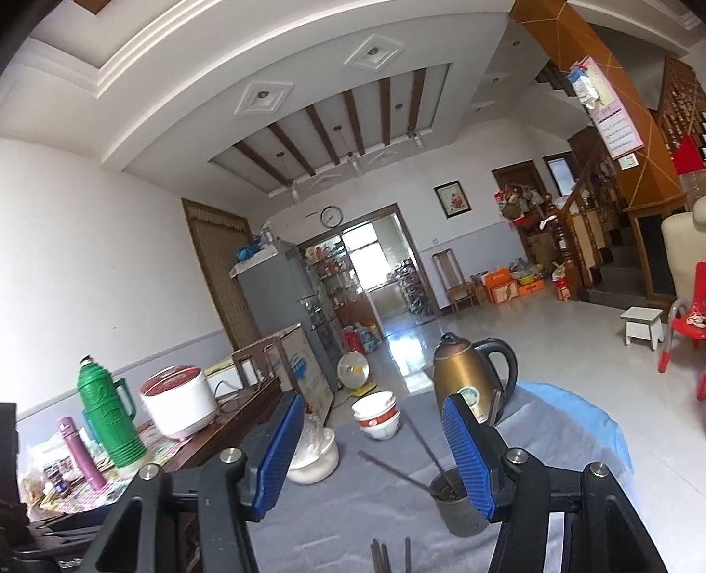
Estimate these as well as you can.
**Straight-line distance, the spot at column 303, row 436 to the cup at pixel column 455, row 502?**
~43 cm

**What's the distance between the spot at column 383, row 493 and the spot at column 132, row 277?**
~210 cm

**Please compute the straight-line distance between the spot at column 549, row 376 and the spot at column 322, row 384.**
~203 cm

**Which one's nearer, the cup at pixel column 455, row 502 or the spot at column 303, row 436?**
The cup at pixel column 455, row 502

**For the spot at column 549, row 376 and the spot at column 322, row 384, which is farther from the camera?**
The spot at column 322, row 384

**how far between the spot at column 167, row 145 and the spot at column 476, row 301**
~461 cm

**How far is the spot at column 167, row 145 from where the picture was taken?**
~192 cm

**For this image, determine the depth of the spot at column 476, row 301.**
~451 cm

